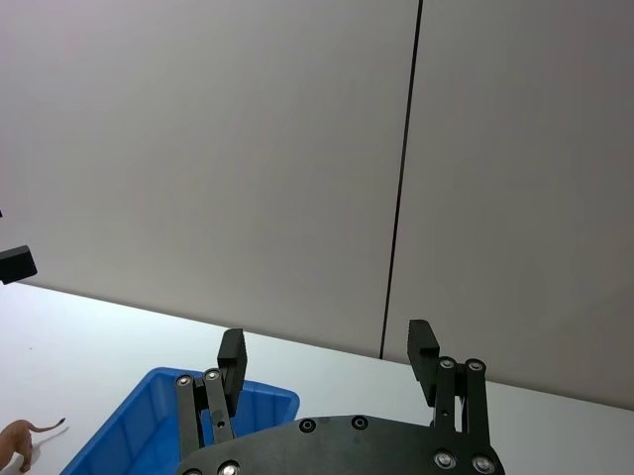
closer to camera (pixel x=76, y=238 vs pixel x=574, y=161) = pixel x=574, y=161
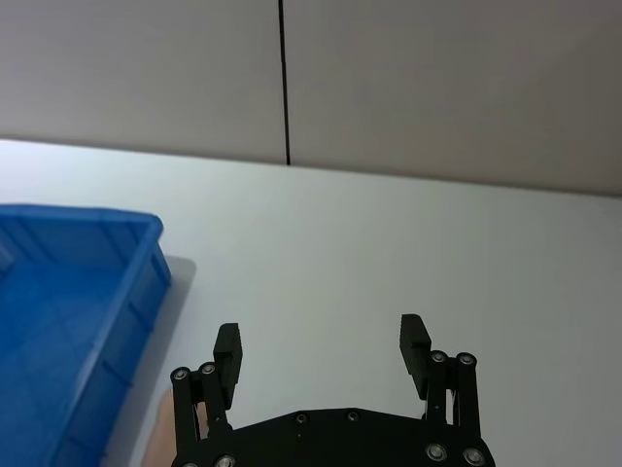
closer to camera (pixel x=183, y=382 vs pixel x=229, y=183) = pixel x=183, y=382
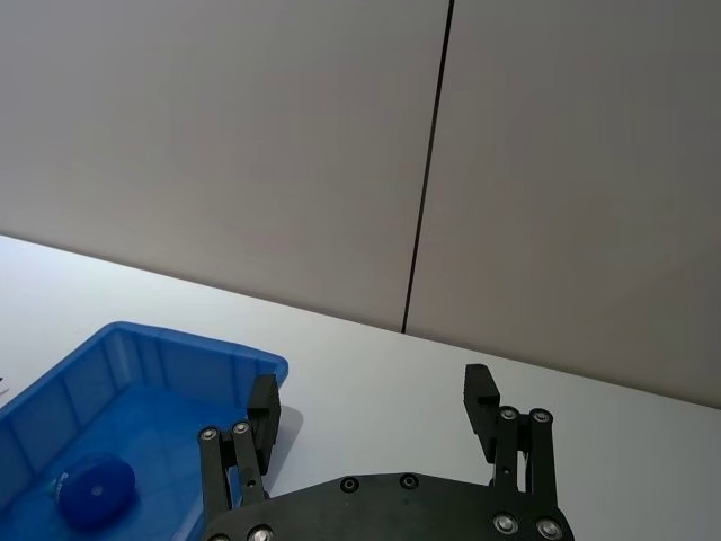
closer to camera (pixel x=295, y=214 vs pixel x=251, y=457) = pixel x=251, y=457
